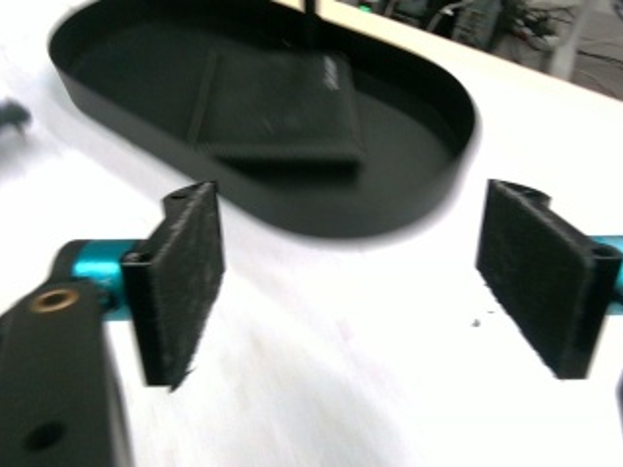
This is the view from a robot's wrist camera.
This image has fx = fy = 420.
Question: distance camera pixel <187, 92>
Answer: 11.6 inches from the camera.

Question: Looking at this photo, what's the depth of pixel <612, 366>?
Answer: Maybe 6.9 inches.

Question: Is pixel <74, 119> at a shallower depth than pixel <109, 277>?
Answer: No

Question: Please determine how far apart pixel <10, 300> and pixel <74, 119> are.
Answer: About 5.3 inches.

